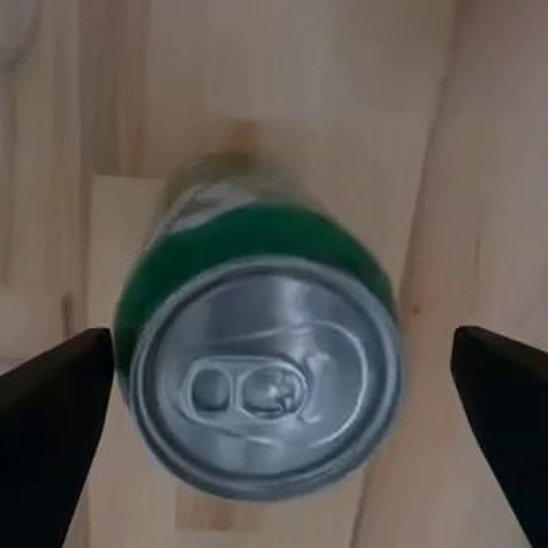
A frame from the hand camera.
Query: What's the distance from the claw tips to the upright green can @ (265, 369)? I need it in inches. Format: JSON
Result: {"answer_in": 0.4}
